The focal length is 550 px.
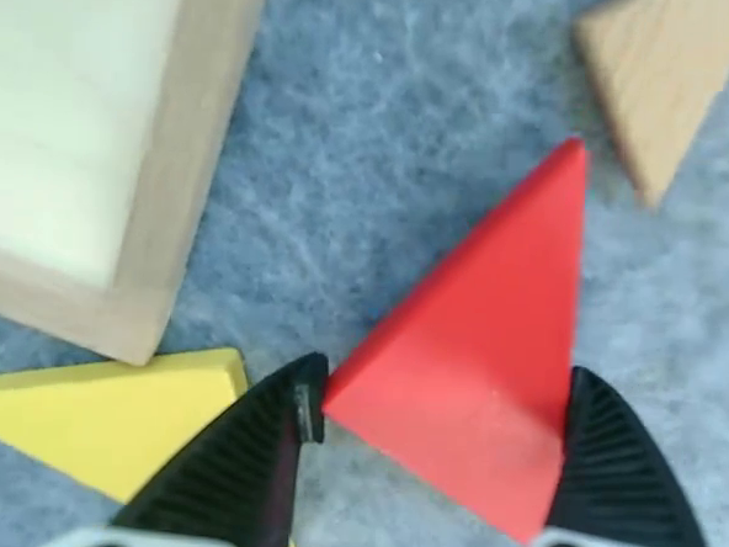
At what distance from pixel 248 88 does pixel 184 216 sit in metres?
0.026

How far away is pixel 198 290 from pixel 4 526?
0.321 ft

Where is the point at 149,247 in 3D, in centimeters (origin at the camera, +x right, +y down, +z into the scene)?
(-4.0, -0.5, 10.5)

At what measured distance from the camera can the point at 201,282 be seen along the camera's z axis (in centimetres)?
11.8

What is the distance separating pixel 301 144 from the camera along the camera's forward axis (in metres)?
0.103

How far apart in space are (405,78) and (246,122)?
3.0 centimetres

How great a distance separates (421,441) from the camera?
111 mm

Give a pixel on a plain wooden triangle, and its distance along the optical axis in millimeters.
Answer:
[652,58], 85 millimeters

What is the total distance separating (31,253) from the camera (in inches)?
4.53

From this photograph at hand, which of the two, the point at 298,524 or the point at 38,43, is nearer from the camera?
the point at 38,43

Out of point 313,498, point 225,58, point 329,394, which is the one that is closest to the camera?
point 225,58

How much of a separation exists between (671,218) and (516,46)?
4.5 centimetres

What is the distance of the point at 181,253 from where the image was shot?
0.353 ft

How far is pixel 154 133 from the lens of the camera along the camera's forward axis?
0.095m

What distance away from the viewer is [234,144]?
10.4 centimetres

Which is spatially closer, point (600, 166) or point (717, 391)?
point (600, 166)

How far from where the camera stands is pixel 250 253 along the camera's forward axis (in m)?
0.114

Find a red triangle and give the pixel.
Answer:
[479, 366]

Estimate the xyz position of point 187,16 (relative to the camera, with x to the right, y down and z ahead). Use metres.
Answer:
(-0.027, -0.040, 0.087)
